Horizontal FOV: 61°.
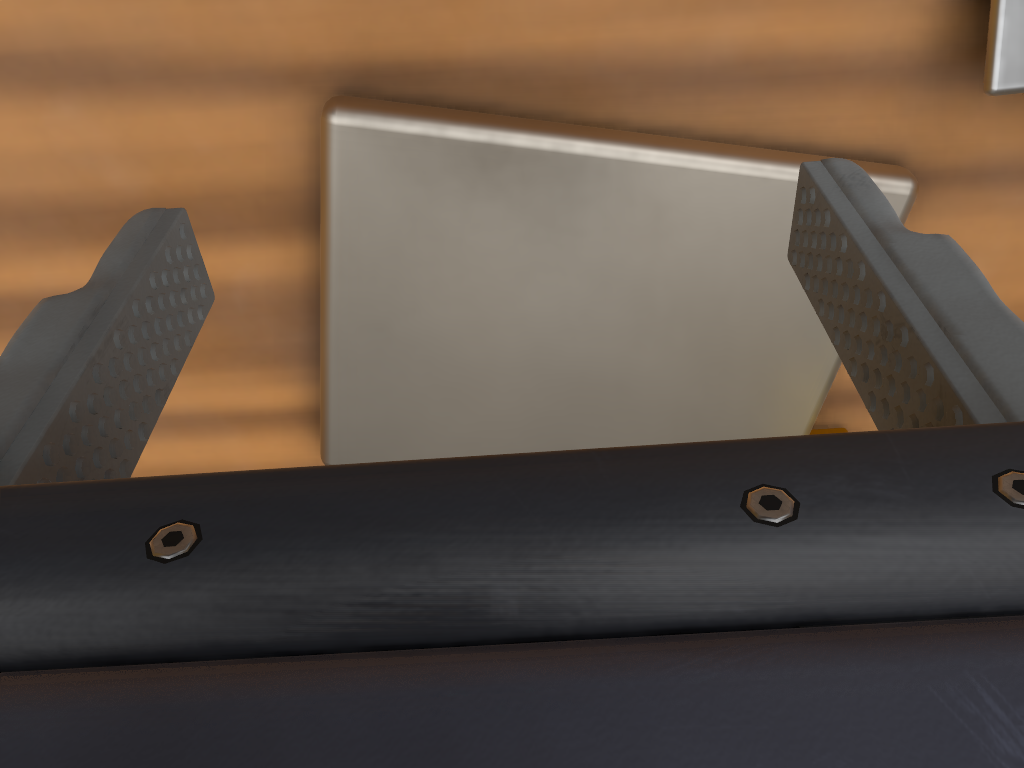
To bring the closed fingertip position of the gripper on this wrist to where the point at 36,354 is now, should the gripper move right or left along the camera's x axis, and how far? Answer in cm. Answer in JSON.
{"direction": "left", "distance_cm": 6.3}

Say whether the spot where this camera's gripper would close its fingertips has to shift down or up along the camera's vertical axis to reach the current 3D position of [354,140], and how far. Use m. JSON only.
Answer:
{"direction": "up", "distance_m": 0.041}

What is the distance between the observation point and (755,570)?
0.219 ft

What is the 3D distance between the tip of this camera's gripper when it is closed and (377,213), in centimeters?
10.8

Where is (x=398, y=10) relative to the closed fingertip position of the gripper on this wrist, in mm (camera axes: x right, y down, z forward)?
(-28, -75, 78)

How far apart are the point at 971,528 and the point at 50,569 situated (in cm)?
7.5

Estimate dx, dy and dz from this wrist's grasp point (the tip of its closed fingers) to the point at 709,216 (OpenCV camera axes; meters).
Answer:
(0.063, -0.023, 0.101)

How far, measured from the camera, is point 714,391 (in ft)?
1.00

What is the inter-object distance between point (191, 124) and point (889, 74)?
0.21 m

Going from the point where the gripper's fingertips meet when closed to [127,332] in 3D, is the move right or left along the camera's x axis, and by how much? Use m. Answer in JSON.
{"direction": "left", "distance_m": 0.055}

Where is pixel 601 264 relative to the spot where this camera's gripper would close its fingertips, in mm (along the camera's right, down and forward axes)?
(32, -9, 110)

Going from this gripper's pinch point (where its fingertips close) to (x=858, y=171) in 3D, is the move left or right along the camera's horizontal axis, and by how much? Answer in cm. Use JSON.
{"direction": "right", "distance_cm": 6.3}

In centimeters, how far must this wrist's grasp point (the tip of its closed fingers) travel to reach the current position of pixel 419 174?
10.0

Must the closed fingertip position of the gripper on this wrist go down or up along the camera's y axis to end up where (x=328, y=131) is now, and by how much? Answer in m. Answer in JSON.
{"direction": "up", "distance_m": 0.043}

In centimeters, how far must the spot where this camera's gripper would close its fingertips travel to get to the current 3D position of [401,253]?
11.2

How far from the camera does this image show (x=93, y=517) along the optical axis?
0.08 m

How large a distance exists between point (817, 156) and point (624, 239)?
0.206ft

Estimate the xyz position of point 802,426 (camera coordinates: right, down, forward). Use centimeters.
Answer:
(10.6, 1.5, 31.4)

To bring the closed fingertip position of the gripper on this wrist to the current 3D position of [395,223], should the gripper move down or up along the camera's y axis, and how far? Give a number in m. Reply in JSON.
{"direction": "up", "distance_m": 0.020}

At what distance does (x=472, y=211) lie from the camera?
0.853ft
